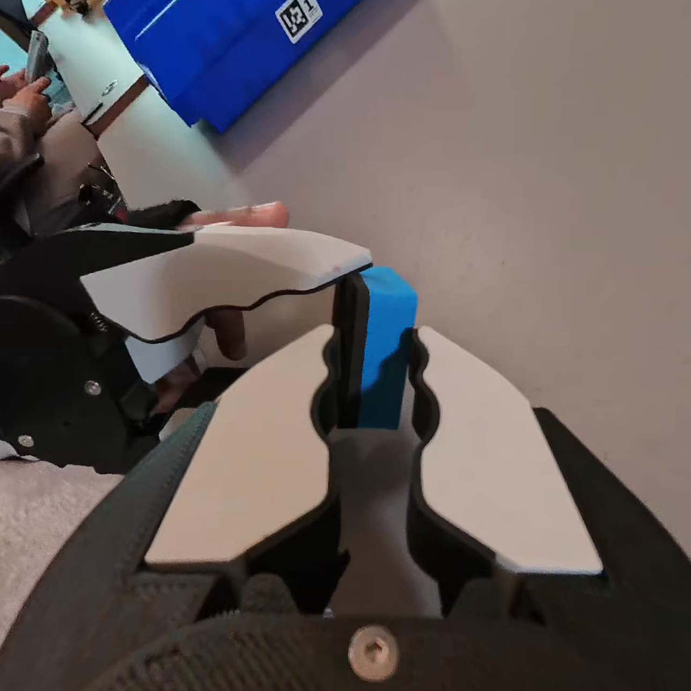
The range from the camera to the grey table located at <642, 176> is 8 inches.
The range from the camera to the surface at <641, 179> is 8 inches.
The range from the camera to the surface at <610, 238> is 8 inches.
The range from the camera to the surface at <477, 468> is 3 inches.
The range from the camera to the surface at <387, 295> is 5 inches.
The range from the camera to the surface at <359, 215> is 12 inches.
The distance between the lens and the surface at <633, 58> is 9 inches.
From the lens, the surface at <419, 430> is about 4 inches away.
